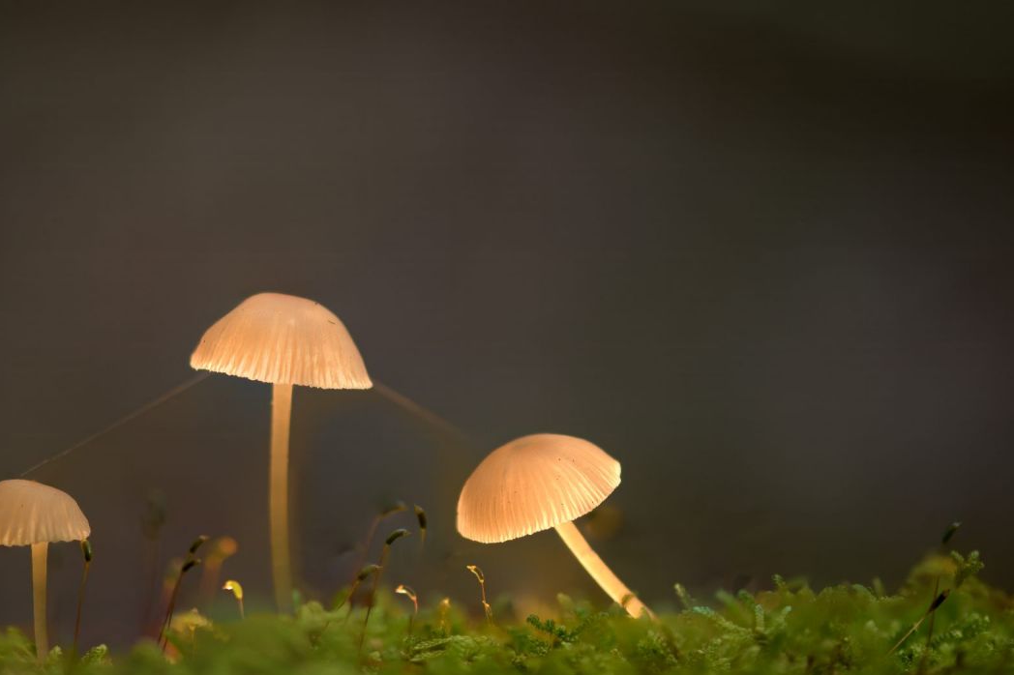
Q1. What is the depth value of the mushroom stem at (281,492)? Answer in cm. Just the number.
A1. 12.1

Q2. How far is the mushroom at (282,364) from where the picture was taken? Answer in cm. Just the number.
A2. 10.8

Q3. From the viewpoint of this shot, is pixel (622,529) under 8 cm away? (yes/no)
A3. No.

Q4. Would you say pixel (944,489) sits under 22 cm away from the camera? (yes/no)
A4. Yes.

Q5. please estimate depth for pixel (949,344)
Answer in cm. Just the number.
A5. 16.4

